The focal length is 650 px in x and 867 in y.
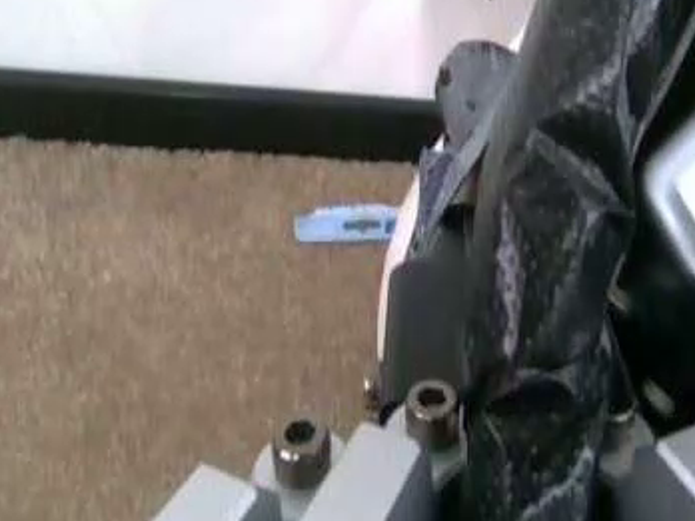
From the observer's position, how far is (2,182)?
1.675 feet

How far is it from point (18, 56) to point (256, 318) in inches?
8.50

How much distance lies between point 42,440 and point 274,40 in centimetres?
25.3

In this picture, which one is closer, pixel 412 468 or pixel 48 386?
pixel 412 468

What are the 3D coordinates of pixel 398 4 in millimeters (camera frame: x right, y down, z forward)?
(38, -139, 465)

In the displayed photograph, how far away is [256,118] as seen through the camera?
527mm

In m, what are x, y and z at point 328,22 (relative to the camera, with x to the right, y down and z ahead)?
(-0.012, -0.130, 0.473)

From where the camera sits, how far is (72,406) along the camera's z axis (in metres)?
0.447

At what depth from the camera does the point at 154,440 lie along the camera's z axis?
444mm

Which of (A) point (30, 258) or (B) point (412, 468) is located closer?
(B) point (412, 468)

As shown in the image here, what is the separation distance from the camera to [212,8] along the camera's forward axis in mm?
458

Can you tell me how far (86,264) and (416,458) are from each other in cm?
45.0

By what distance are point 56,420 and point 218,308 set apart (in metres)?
0.116

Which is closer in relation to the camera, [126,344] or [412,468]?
[412,468]

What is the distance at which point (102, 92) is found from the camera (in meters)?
0.503

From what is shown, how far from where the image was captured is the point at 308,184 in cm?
54.3

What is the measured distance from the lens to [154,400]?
45.6cm

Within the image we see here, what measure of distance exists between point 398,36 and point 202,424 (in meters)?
0.252

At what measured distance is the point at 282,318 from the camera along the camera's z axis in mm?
491

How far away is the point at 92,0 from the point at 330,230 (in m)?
0.206

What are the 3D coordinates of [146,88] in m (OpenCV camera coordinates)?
(-0.149, -0.097, 0.505)
